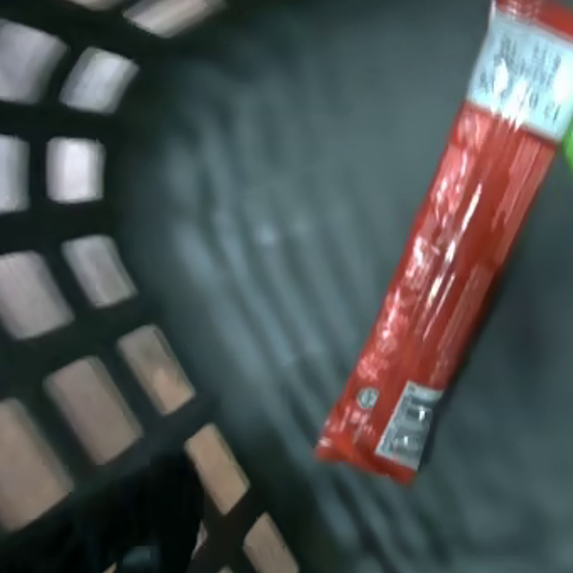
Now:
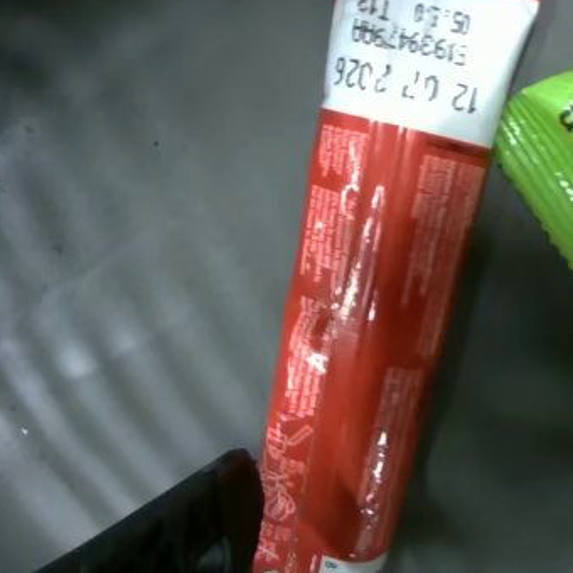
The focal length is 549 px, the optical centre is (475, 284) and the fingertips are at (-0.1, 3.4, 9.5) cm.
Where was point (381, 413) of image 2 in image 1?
[465, 293]
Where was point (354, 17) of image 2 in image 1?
[496, 50]
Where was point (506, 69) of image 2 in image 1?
out of view
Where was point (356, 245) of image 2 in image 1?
[469, 187]
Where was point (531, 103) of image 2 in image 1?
out of view
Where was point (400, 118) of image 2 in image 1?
[512, 115]
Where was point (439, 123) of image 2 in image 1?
[534, 122]
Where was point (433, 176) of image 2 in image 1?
[525, 153]
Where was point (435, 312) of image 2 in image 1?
[508, 236]
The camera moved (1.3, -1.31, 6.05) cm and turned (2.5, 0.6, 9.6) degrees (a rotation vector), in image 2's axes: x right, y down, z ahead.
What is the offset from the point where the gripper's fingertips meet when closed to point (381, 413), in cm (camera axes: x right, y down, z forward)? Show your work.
In image 1: (465, 293)
Lens distortion: small
Without the rotation = (465, 293) rotated by (-2.5, -0.6, -9.6) degrees = (463, 319)
Disparity in y = 319 - 413 = -94 px
Pixels from centre = 319 - 284 = 35 px
Depth = (focal length * move down - pixels from centre * move ahead) / disparity = (549 * (-1.31) - 35 * 6.05) / (-94) = (-719.19 - 211.75) / (-94) = -930.94 / (-94) = 9.9 cm
Right of the camera = (x - centre x) * depth / focal length = (381 - 475) * 9.9 / 549 = -1.7 cm
Down from the camera = (y - centre y) * depth / focal length = (413 - 284) * 9.9 / 549 = 2.3 cm
From the fingertips = (right, down, depth) - fingertips = (-1.7, 2.3, 9.9) - (-0.1, 3.4, 9.5) = (-1.6, -1.1, 0.4) cm
If I closed now, would that point be between the fingertips? maybe
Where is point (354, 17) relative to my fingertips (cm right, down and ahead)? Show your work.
In image 1: (496, 50)
Lens distortion: small
Without the rotation = (496, 50) rotated by (-2.5, -0.6, -9.6) degrees = (453, 78)
Disparity in x = 453 - 354 = 99 px
Pixels from centre = 453 - 475 = -22 px
Depth = (focal length * move right - pixels from centre * move ahead) / disparity = (549 * 1.3 - (-22) * 6.05) / 99 = (713.7 - (-133.1)) / 99 = 846.8 / 99 = 8.6 cm
Right of the camera = (x - centre x) * depth / focal length = (354 - 475) * 8.6 / 549 = -1.9 cm
Down from the camera = (y - centre y) * depth / focal length = (17 - 284) * 8.6 / 549 = -4.2 cm
From the fingertips = (right, down, depth) - fingertips = (-1.9, -4.2, 8.6) - (-0.1, 3.4, 9.5) = (-1.8, -7.6, -0.9) cm
If I closed now, would that point be between the fingertips? no
